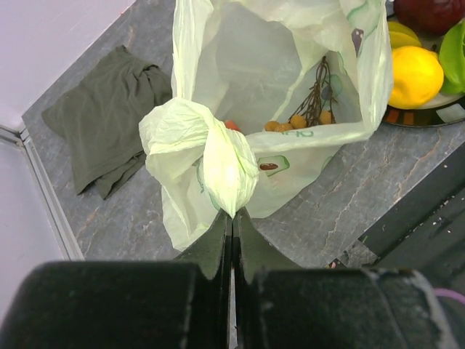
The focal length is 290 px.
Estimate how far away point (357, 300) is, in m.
0.031
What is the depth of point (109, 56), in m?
0.595
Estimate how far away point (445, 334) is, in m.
0.029
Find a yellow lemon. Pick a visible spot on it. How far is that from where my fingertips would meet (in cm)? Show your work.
Where the fingertips would meet: at (233, 211), depth: about 14.9 cm
Yellow lemon: at (418, 74), depth: about 32.3 cm
Forward = object depth - fingertip depth = 32.3 - 14.9 = 17.4 cm
Right of the fingertips: about 21.1 cm
Down from the fingertips: about -13.5 cm
Total distance = sqrt(forward^2 + right^2 + down^2) = sqrt(17.4^2 + 21.1^2 + (-13.5)^2) = 30.5 cm
